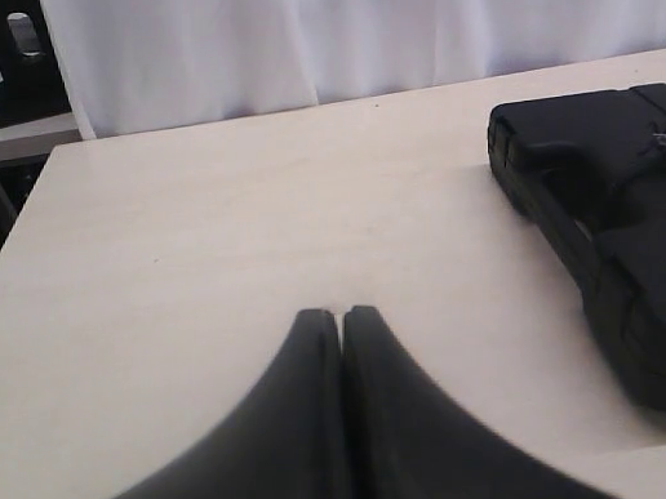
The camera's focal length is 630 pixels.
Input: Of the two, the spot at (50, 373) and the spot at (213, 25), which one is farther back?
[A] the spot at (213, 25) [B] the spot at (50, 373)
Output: [A] the spot at (213, 25)
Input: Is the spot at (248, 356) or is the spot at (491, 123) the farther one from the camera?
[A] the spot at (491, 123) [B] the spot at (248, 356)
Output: [A] the spot at (491, 123)
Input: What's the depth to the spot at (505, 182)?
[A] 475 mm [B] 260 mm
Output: [A] 475 mm
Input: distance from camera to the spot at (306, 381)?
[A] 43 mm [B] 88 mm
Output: [B] 88 mm
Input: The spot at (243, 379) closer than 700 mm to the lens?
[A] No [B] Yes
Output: [B] Yes
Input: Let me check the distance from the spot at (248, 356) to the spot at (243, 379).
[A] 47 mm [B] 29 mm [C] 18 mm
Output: [C] 18 mm
